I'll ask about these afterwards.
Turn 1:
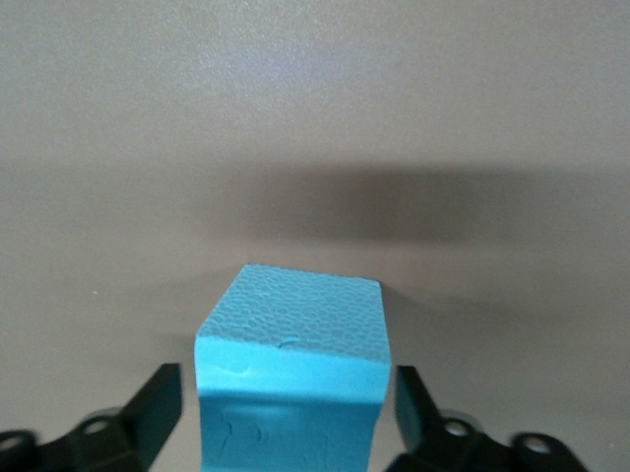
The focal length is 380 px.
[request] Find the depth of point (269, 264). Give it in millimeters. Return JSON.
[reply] {"estimate_mm": 176}
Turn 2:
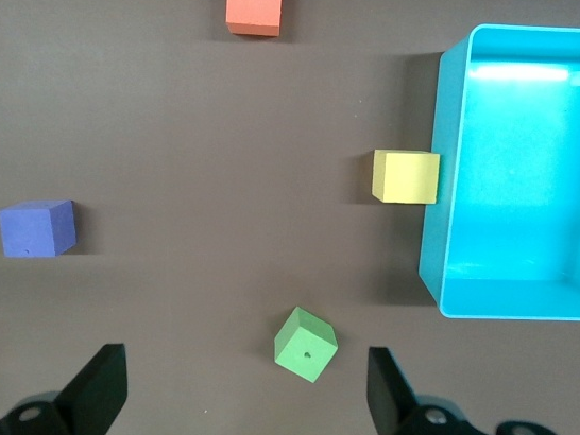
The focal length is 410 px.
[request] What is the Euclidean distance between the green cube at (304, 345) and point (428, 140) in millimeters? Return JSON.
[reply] {"estimate_mm": 312}
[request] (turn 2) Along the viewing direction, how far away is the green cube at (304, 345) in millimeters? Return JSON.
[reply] {"estimate_mm": 536}
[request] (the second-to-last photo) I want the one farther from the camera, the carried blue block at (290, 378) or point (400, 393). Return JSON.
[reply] {"estimate": "point (400, 393)"}
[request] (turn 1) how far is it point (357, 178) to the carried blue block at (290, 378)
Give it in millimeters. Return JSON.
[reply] {"estimate_mm": 84}
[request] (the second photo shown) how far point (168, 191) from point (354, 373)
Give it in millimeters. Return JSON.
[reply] {"estimate_mm": 376}
